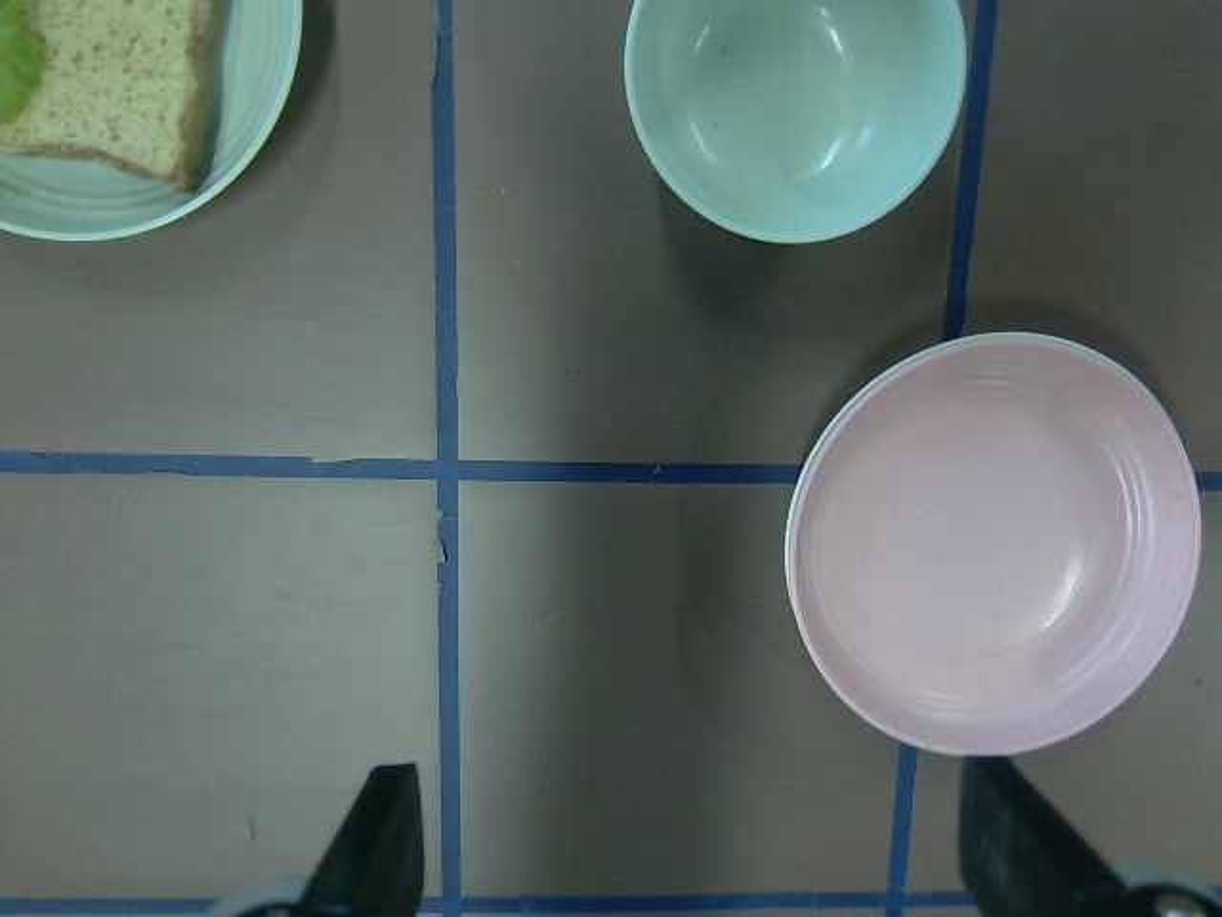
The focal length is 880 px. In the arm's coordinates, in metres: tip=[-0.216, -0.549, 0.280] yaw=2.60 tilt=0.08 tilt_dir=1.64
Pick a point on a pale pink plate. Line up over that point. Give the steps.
Pale pink plate: pixel (995, 526)
Going straight down, the gripper lands at: (614, 480)
Gap right in the image ≈ 0.190 m
Gap up in the image ≈ -0.025 m
Image right, in the arm's axes = (cos(yaw), sin(yaw)) = (cos(2.60), sin(2.60)) = (-0.857, 0.516)
Image up, in the arm's axes = (-sin(yaw), cos(yaw)) = (-0.516, -0.857)
Move = gap right · image right + gap up · image up = 0.190 · (-0.857, 0.516) + (-0.025) · (-0.516, -0.857) = (-0.150, 0.119) m
Target = tip + move = (-0.216, -0.549) + (-0.150, 0.119) = (-0.366, -0.430) m
Distance to move = √((-0.150)² + 0.119²) = 0.191 m
Lined up already (within 0.02 m)? 0.191 ≥ 0.02, so no
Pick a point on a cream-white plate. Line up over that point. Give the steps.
Cream-white plate: pixel (52, 199)
Going straight down, the gripper lands at: (614, 480)
Gap right in the image ≈ -0.247 m
Gap up in the image ≈ 0.133 m
Image right, in the arm's axes = (cos(yaw), sin(yaw)) = (cos(2.60), sin(2.60)) = (-0.857, 0.516)
Image up, in the arm's axes = (-sin(yaw), cos(yaw)) = (-0.516, -0.857)
Move = gap right · image right + gap up · image up = -0.247 · (-0.857, 0.516) + 0.133 · (-0.516, -0.857) = (0.143, -0.241) m
Target = tip + move = (-0.216, -0.549) + (0.143, -0.241) = (-0.073, -0.790) m
Distance to move = √(0.143² + (-0.241)²) = 0.280 m
Lined up already (within 0.02 m)? 0.280 ≥ 0.02, so no
